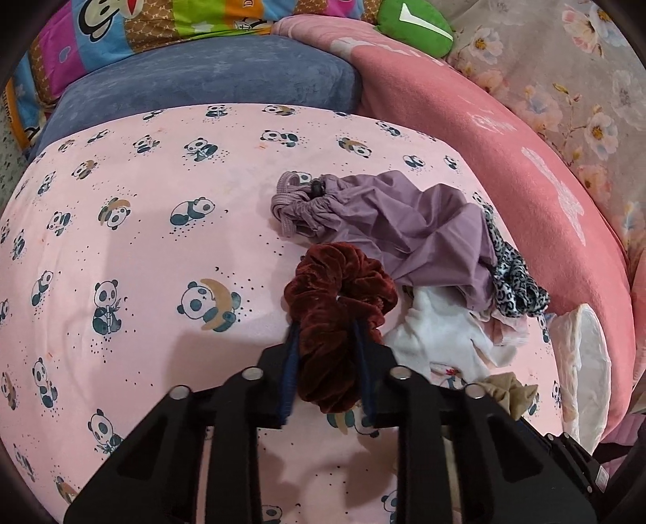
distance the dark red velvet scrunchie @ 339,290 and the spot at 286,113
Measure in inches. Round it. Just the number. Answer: 9
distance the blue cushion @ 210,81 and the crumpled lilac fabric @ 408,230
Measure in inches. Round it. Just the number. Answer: 16
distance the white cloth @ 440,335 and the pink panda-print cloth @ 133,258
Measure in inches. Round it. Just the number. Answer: 8
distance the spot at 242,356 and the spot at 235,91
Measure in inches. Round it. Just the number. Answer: 17
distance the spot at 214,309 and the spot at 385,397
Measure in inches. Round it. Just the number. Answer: 4
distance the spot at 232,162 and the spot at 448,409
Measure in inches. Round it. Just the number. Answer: 8
